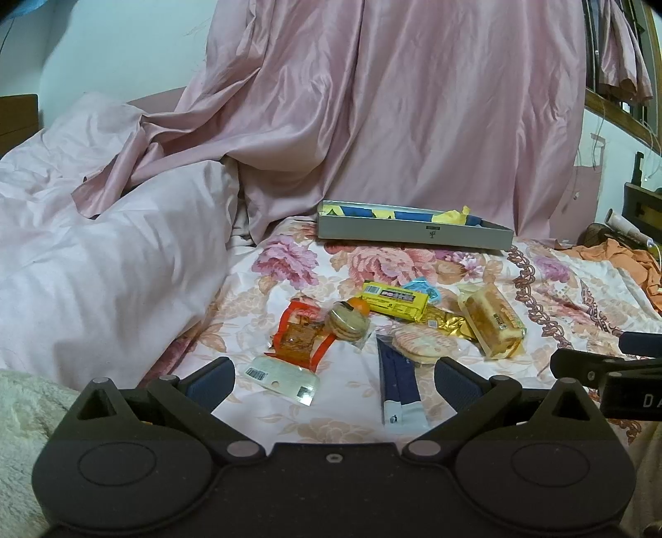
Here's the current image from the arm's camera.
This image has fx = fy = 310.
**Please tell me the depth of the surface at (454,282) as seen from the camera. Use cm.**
50.0

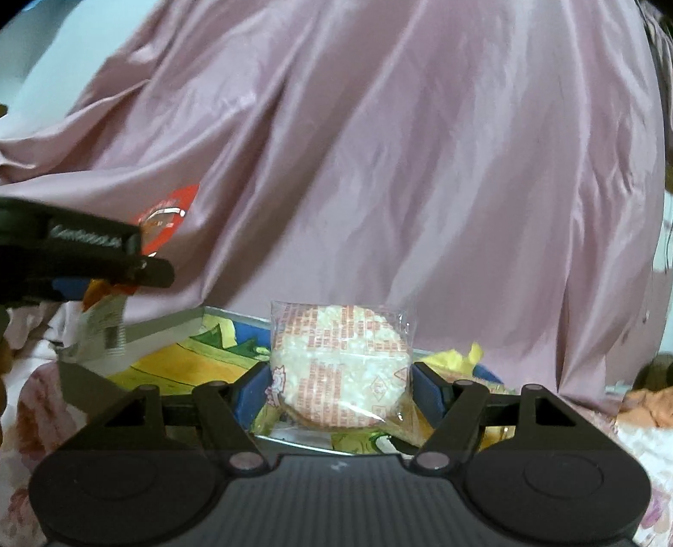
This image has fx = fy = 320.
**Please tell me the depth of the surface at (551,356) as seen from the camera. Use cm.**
47.4

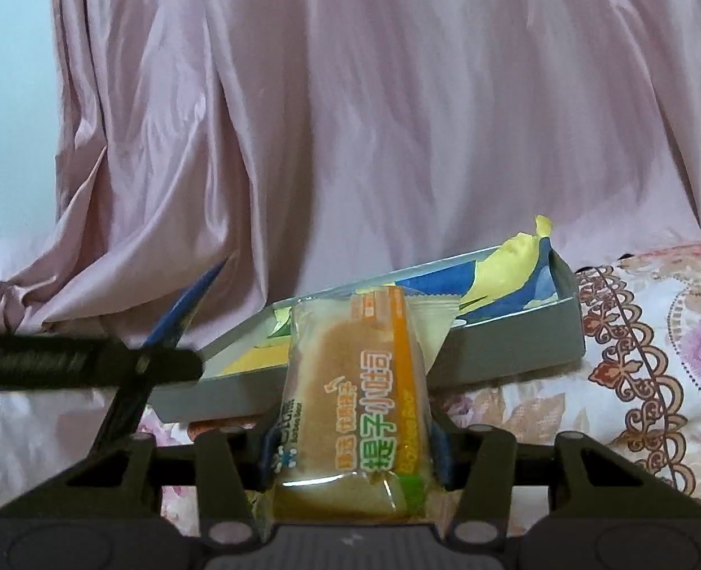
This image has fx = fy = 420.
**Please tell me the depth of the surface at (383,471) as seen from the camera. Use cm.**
9.4

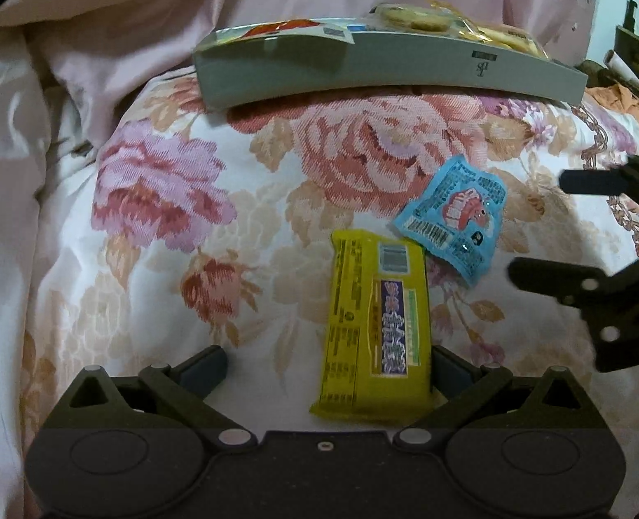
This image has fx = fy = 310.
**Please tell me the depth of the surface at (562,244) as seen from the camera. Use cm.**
18.7

